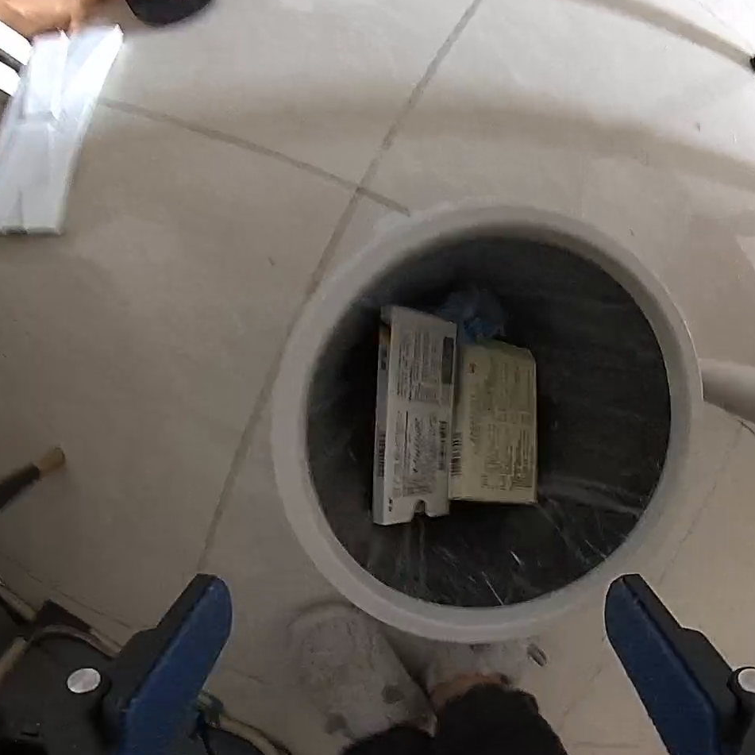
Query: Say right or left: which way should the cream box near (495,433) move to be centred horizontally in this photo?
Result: Left
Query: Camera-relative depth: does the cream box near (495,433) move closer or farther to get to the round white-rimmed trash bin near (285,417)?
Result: Closer
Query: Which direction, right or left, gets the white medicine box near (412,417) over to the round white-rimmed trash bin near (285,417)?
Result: Left
